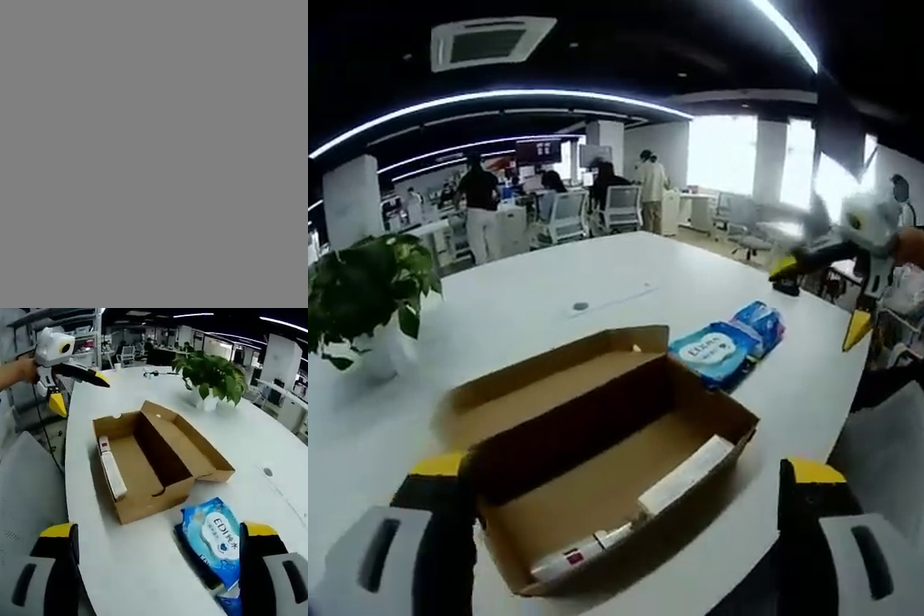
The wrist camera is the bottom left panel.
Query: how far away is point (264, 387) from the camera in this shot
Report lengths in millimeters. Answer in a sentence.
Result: Along the camera's viewing axis, point (264, 387) is 3178 mm out.
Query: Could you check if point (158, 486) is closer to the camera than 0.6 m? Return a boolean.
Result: true
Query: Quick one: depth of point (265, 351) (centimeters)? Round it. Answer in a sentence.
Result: The distance from the camera to point (265, 351) is 322 cm.
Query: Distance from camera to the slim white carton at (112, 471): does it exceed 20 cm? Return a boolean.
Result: true
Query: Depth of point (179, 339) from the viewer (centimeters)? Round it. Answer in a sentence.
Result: From where the picture was taken, point (179, 339) is about 479 cm away.
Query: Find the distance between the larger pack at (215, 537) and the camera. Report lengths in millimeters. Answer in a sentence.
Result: The larger pack at (215, 537) is at a depth of 239 mm.
